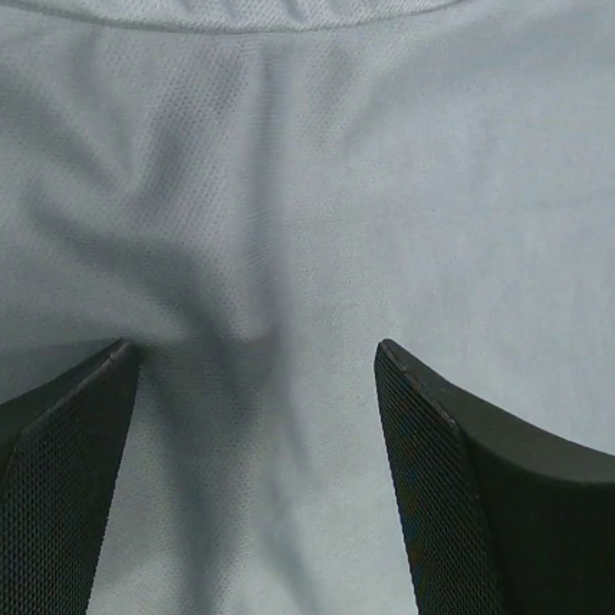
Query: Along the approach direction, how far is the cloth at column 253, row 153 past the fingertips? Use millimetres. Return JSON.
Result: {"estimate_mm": 46}
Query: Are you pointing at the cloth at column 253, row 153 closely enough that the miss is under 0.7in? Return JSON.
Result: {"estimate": false}
